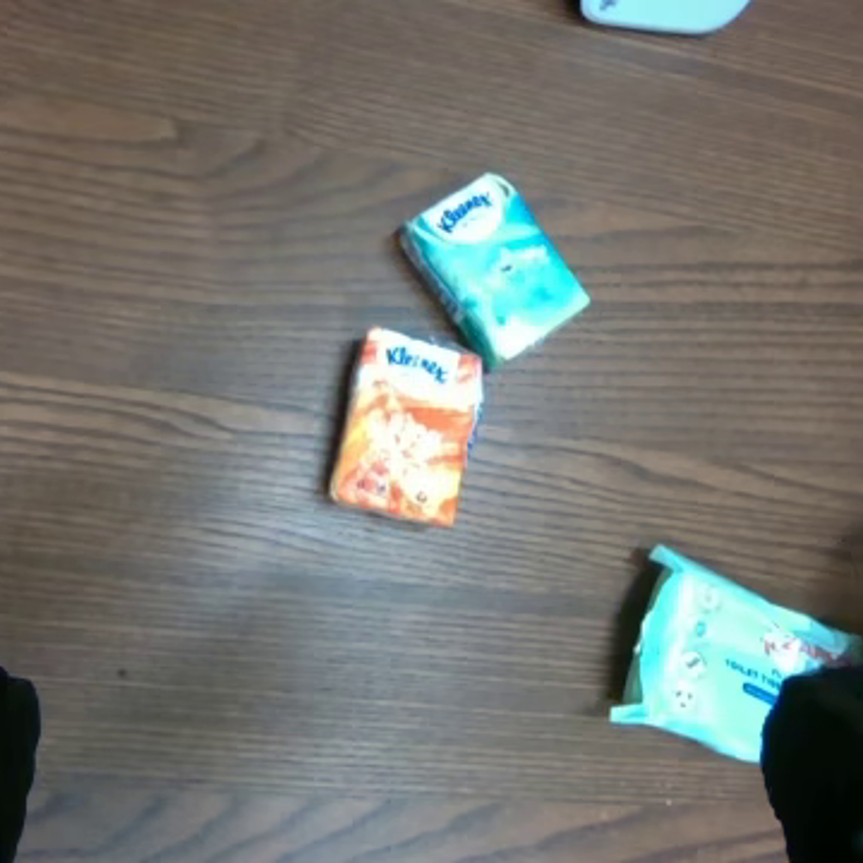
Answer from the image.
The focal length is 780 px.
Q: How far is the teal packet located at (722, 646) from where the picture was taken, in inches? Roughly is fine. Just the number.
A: 14
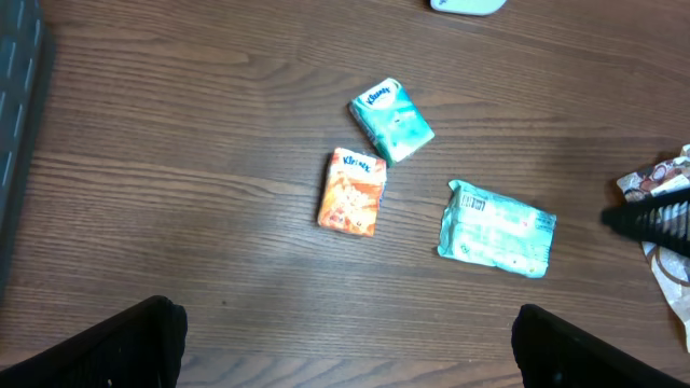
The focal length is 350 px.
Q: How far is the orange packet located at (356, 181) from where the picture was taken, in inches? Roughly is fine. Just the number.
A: 13
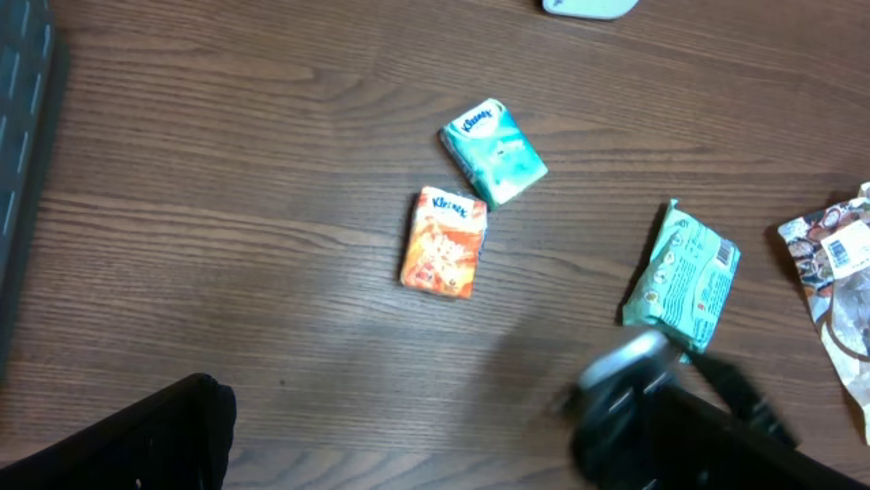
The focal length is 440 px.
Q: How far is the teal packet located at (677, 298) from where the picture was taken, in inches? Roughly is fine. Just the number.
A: 14
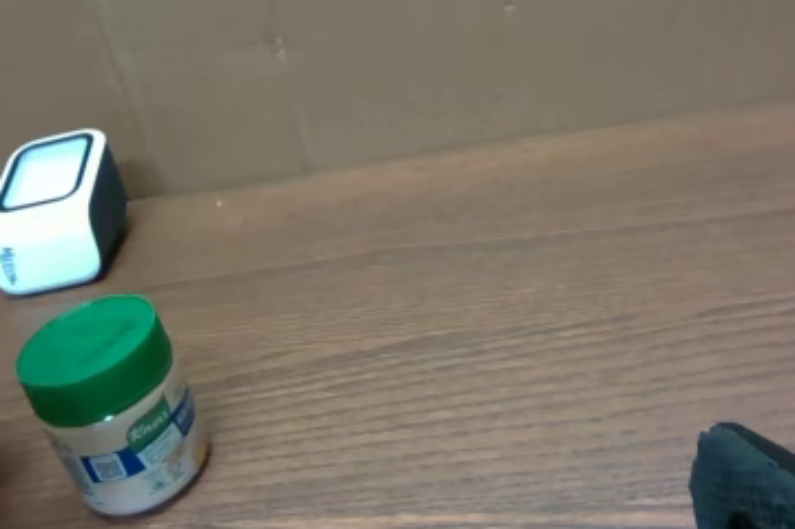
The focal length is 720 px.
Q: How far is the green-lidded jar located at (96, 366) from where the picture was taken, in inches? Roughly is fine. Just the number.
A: 12
